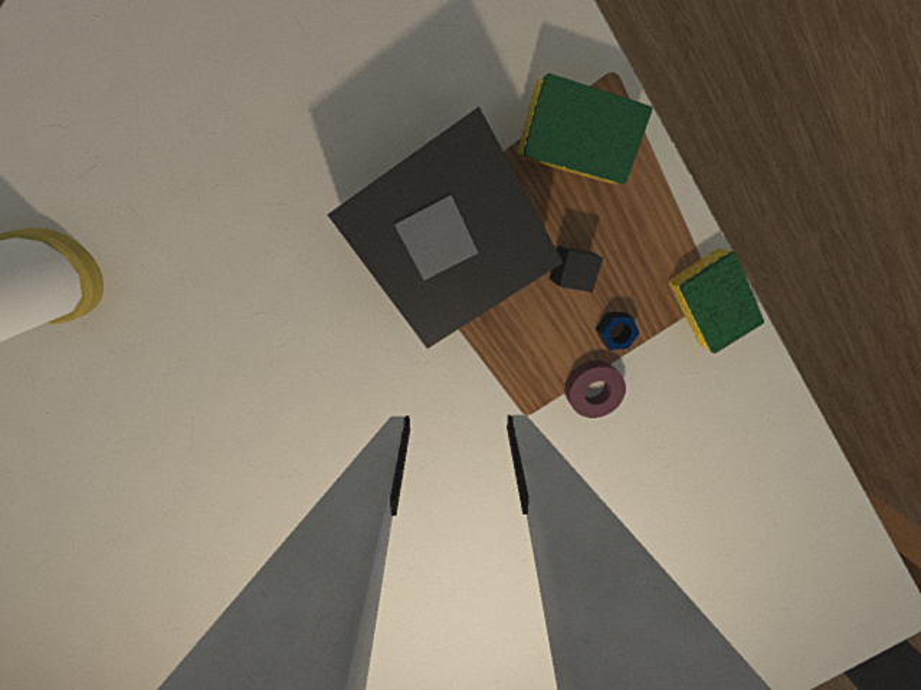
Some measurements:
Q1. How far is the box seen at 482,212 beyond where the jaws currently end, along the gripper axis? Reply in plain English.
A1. Along the tool axis, the box seen at 482,212 sits beyond the tool tip by 27.0cm.

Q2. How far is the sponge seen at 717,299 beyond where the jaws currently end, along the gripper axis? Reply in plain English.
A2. Along the tool axis, the sponge seen at 717,299 sits beyond the tool tip by 33.5cm.

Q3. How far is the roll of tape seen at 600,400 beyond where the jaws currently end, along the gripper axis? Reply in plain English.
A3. Along the tool axis, the roll of tape seen at 600,400 sits beyond the tool tip by 33.6cm.

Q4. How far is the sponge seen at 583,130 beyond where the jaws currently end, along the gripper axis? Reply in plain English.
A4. Along the tool axis, the sponge seen at 583,130 sits beyond the tool tip by 32.0cm.

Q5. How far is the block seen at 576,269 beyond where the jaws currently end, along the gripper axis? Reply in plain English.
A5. Along the tool axis, the block seen at 576,269 sits beyond the tool tip by 31.4cm.

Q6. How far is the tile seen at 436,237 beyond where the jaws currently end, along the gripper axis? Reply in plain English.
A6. Along the tool axis, the tile seen at 436,237 sits beyond the tool tip by 26.4cm.

